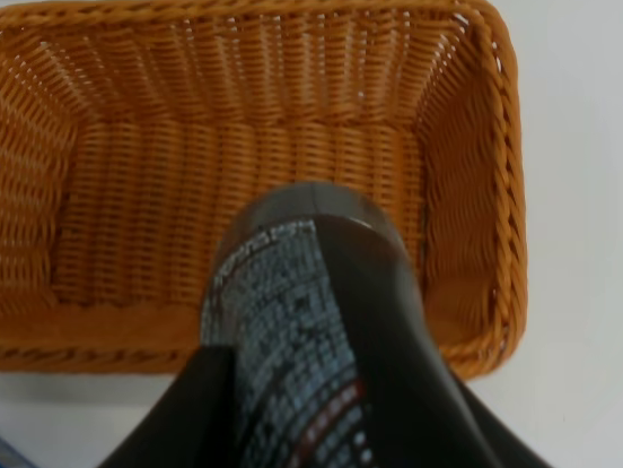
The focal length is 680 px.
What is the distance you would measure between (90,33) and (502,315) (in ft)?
0.848

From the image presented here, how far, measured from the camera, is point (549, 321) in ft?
1.280

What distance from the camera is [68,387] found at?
1.317 feet

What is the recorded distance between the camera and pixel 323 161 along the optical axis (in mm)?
410

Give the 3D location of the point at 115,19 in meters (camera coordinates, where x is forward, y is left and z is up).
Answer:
(0.357, 0.103, 0.113)

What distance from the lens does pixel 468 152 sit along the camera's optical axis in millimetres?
358

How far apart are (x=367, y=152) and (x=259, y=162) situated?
0.066 m

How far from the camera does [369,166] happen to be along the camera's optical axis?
40.7cm

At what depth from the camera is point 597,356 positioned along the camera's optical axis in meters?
0.383

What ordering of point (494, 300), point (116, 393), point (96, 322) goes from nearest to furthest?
1. point (494, 300)
2. point (96, 322)
3. point (116, 393)

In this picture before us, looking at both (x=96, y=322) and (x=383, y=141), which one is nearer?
(x=96, y=322)

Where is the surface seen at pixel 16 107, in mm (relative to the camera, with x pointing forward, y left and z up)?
(389, 170, 72)

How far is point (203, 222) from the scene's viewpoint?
15.83 inches

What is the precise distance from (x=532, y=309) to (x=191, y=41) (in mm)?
242

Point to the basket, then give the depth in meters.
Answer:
(12, 178), 0.387 meters

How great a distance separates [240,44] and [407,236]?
14.3cm

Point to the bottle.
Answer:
[312,326]

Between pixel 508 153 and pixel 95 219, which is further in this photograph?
pixel 95 219

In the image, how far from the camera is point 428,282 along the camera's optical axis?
38.2 centimetres
